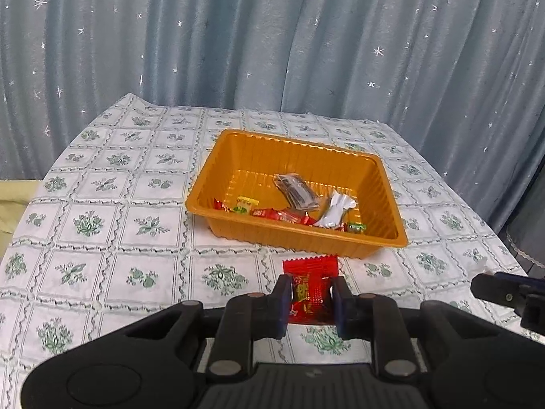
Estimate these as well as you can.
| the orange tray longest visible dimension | 275 mm |
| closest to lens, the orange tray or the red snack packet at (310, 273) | The red snack packet |
